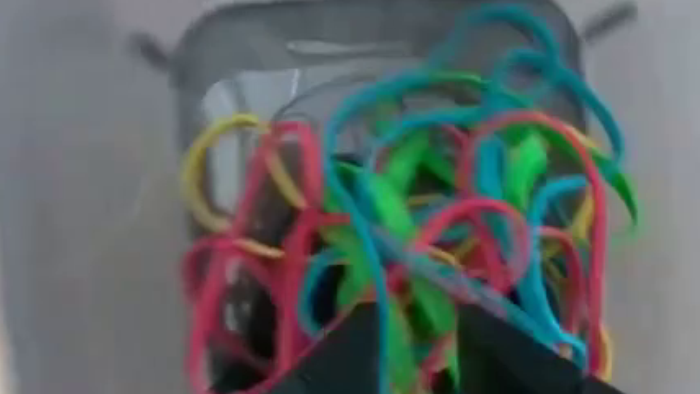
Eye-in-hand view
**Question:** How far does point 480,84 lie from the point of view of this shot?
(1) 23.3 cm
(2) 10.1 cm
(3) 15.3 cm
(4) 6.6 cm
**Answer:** 3

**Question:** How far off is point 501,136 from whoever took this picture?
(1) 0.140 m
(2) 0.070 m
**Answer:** 1

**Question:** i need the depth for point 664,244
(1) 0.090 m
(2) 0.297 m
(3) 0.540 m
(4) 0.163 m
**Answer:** 4

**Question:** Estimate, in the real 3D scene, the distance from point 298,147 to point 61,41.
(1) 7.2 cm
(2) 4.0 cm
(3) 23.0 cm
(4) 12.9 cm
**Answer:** 1

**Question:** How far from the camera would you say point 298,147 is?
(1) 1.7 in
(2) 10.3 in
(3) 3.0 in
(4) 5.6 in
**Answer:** 4

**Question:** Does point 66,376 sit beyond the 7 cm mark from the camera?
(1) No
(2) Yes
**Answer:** 2

